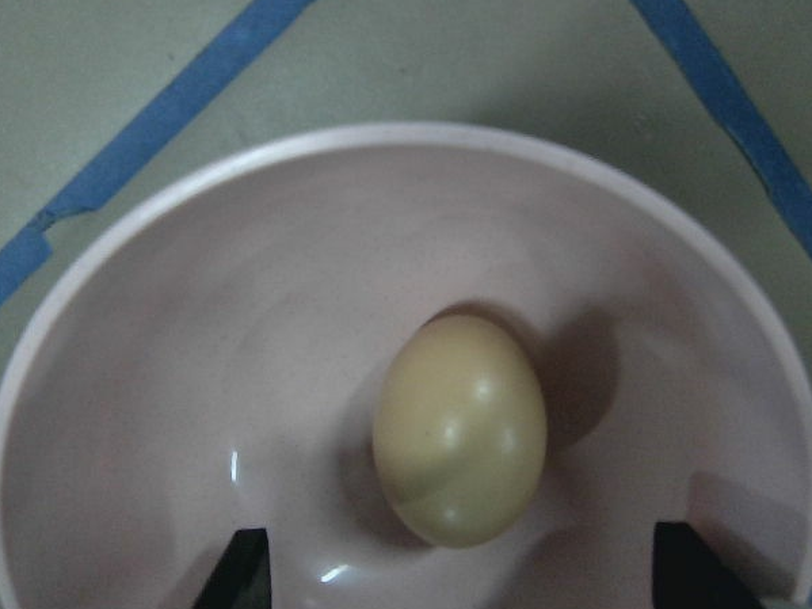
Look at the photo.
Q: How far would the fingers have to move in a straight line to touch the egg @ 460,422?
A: 3.6 cm
